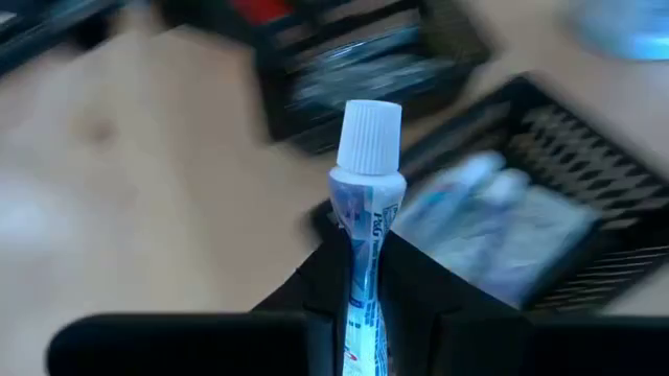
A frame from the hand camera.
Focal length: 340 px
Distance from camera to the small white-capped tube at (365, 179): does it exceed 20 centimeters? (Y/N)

N

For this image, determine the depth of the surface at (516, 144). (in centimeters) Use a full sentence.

The surface at (516, 144) has a depth from the camera of 22.1 centimeters.

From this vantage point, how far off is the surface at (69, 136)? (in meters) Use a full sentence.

Measured from the camera, the surface at (69, 136) is 0.349 meters away.

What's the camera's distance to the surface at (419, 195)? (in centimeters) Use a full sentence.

The distance between the lens and the surface at (419, 195) is 21.1 centimeters.

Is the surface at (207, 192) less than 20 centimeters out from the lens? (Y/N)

N

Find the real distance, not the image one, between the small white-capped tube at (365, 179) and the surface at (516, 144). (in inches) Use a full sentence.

As the crow flies, the small white-capped tube at (365, 179) to the surface at (516, 144) is 6.8 inches.

